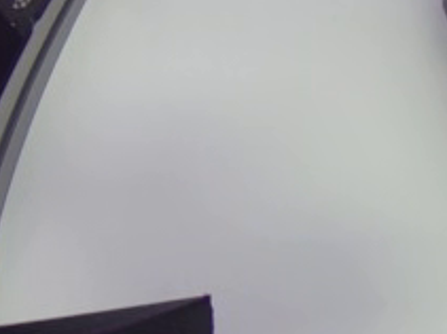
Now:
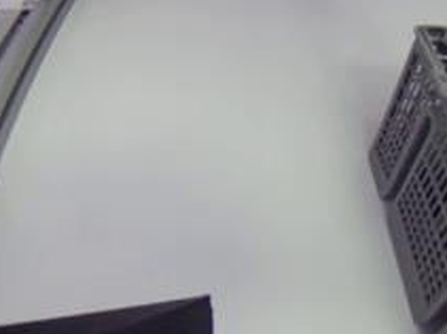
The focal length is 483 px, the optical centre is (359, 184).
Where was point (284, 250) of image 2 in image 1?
[356, 77]
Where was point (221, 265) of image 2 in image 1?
[292, 89]
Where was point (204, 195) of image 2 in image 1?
[277, 34]
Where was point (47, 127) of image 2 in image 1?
out of view
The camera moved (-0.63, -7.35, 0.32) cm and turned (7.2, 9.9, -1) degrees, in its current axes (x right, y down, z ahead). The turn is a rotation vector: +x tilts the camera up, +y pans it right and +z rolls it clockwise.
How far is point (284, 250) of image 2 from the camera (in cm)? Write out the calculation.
In image 1: (356, 77)
Lens distortion: small
Corrected for the turn = (356, 77) rotated by (-7.2, -9.9, 1) degrees = (274, 137)
Shift in y = 137 - 250 = -113 px
Pixels from centre = 137 - 184 = -47 px
Depth = (focal length * move down - pixels from centre * move ahead) / shift = (483 * (-7.35) - (-47) * 0.32) / (-113) = (-3550.05 - (-15.04)) / (-113) = -3535.01 / (-113) = 31.3 cm
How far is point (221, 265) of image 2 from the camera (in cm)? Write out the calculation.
In image 1: (292, 89)
Lens distortion: too large to triangulate
Depth by eye: about 28.5 cm
